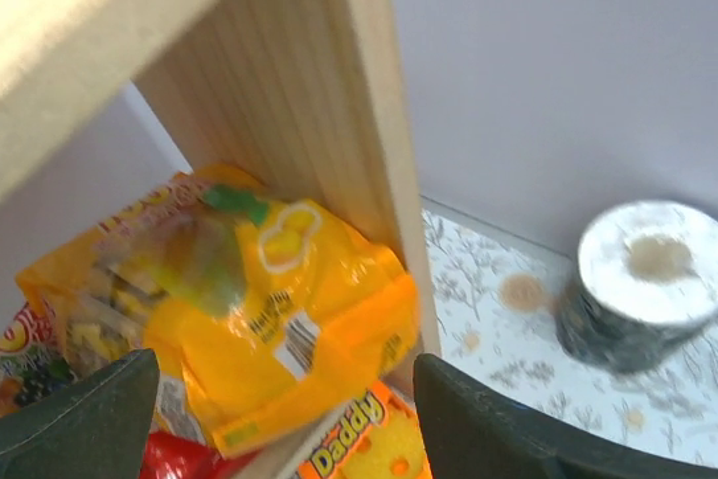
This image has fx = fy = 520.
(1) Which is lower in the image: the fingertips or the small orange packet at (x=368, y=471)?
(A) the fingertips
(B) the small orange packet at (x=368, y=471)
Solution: (B) the small orange packet at (x=368, y=471)
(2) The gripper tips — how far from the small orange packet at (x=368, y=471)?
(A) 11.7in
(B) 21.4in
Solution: (A) 11.7in
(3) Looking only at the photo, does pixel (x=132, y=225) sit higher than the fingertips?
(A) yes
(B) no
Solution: (A) yes
